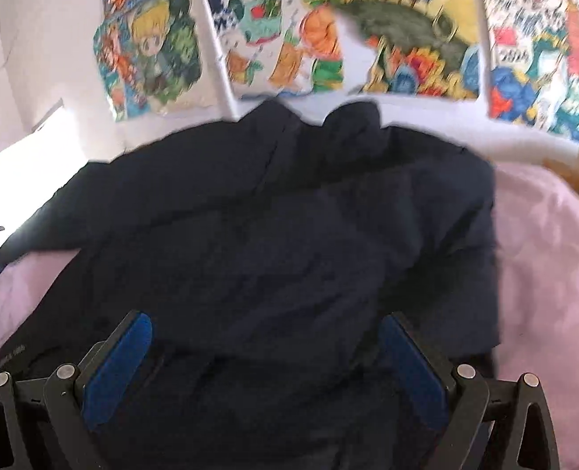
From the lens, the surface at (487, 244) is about 20.4 centimetres away.
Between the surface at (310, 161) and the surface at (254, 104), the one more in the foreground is the surface at (310, 161).
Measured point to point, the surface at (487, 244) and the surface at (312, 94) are 42.3 centimetres apart.
